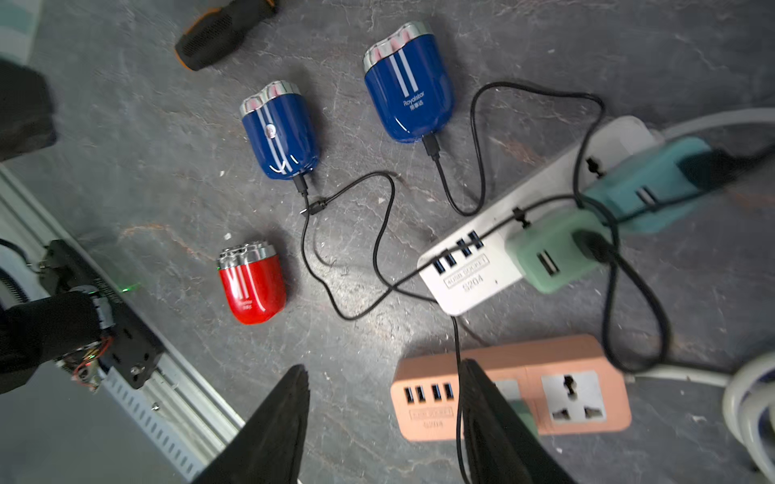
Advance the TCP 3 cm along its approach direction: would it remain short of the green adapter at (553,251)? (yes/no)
yes

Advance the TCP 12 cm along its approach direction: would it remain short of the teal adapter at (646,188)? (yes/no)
no

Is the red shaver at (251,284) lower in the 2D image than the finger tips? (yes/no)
no

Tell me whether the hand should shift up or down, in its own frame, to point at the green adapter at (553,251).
up

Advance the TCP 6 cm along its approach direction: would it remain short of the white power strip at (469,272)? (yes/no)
yes

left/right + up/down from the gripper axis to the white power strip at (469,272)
6.1 cm to the right, 2.0 cm down

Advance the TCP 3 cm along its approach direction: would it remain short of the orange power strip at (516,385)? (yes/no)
yes

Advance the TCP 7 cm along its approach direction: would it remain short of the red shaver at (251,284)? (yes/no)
yes

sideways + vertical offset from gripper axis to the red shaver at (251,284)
11.6 cm to the left, 5.6 cm down

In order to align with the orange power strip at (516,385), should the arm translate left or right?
right

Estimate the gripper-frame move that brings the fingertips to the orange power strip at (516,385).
9.5 cm to the right, 8.9 cm down, 6.6 cm forward

